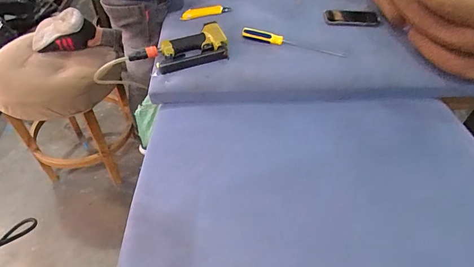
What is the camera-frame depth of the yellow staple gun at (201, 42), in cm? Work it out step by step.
Opposite edges: (156, 64), (227, 46)
Real size across the line of sight ~ 19.1 cm
Size in pixels = sqrt((227 - 156)**2 + (64 - 46)**2) = 73 px
Focal length ~ 320 px
Distance from the camera = focal length * real size / size in pixels = 320 * 19.1 / 73 = 83.7 cm
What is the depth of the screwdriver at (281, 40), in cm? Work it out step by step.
Opposite edges: (242, 31), (345, 56)
Real size across the line of sight ~ 28.3 cm
Size in pixels = sqrt((345 - 242)**2 + (56 - 31)**2) = 106 px
Distance from the camera = focal length * real size / size in pixels = 320 * 28.3 / 106 = 85.4 cm
